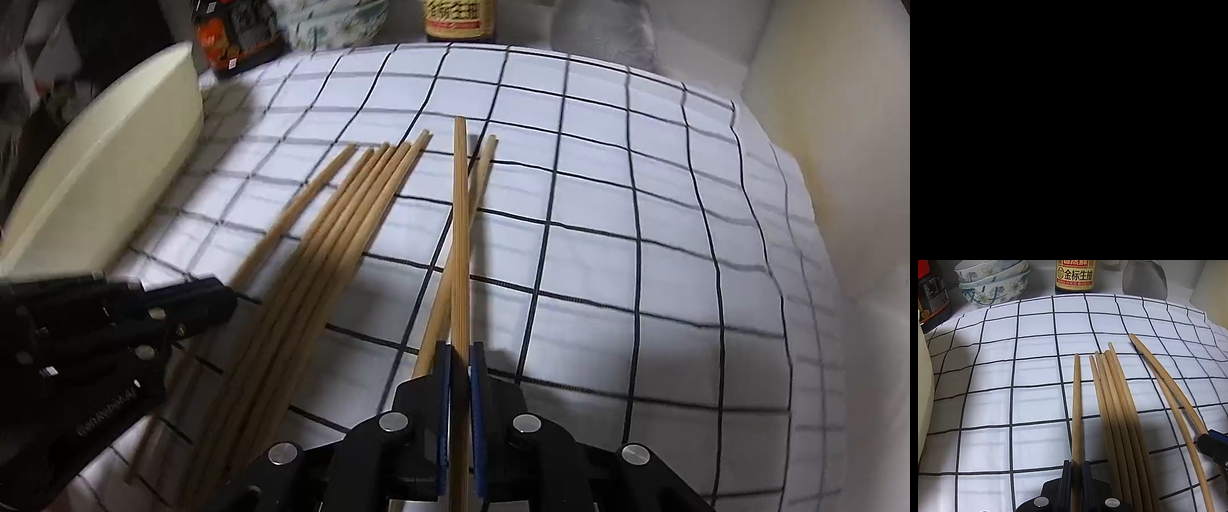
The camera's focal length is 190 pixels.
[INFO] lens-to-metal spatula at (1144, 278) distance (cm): 26.8
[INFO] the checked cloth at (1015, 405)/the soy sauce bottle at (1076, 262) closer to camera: checked cloth
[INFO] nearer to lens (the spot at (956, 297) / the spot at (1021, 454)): spot at (1021, 454)
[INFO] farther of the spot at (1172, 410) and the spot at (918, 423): spot at (1172, 410)
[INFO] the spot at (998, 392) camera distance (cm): 16.5
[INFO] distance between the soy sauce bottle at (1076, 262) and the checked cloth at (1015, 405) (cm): 22.8
